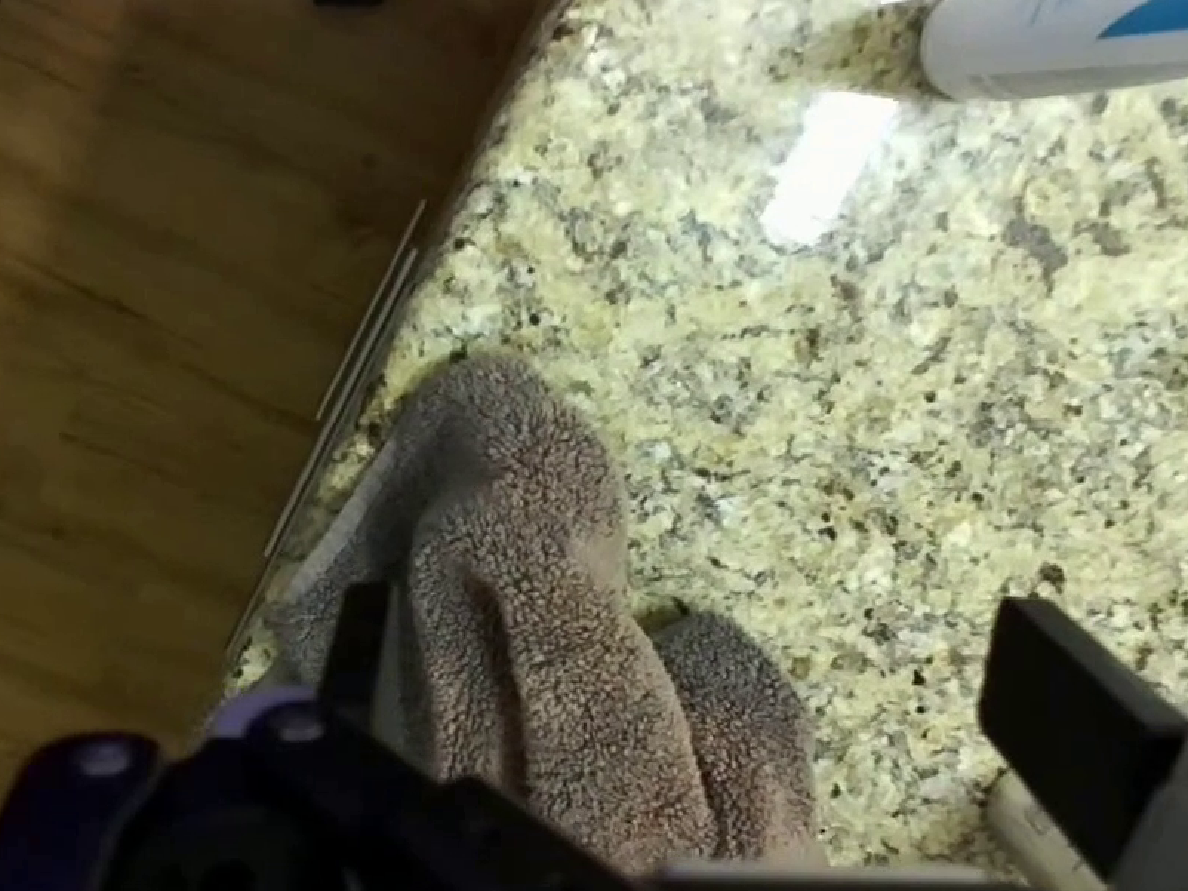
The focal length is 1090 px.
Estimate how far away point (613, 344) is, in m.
0.398
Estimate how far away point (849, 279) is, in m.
0.393
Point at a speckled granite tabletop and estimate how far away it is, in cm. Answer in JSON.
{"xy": [978, 377], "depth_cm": 40.9}
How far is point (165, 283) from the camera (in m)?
1.227
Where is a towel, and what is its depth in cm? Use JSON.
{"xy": [534, 555], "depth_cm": 34.0}
